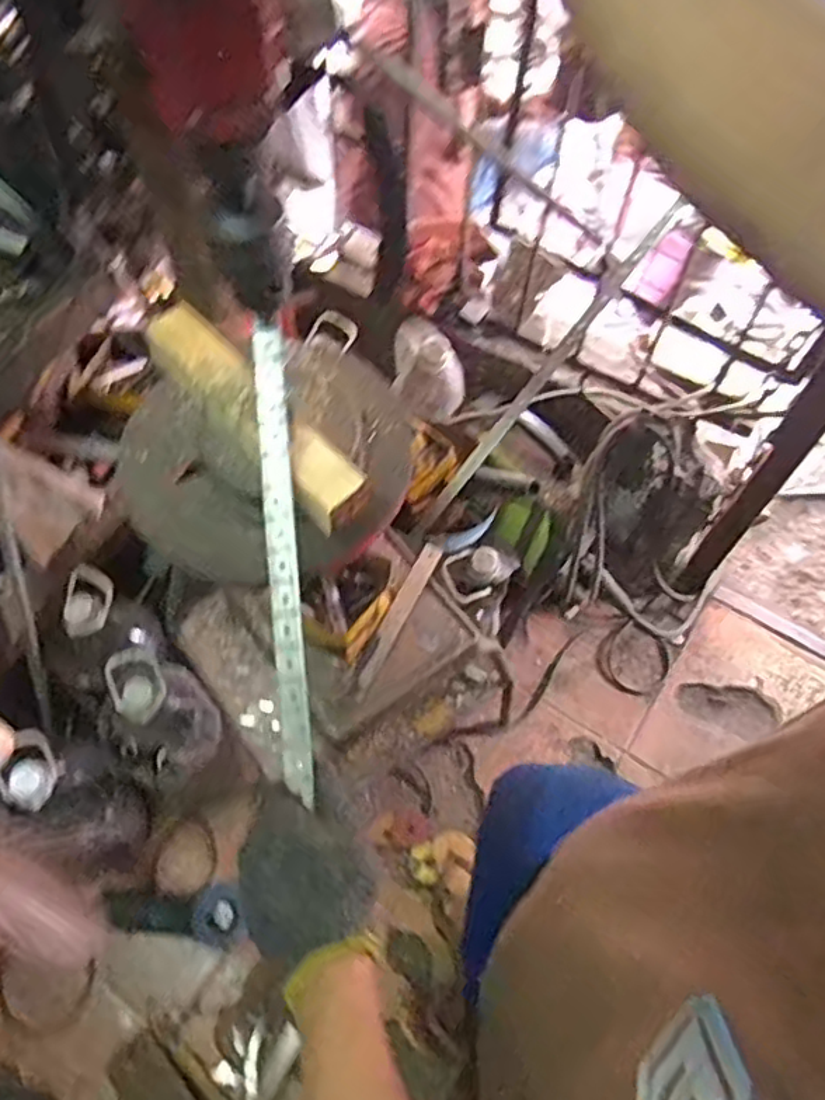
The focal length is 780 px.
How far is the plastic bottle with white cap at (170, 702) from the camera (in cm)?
117.8
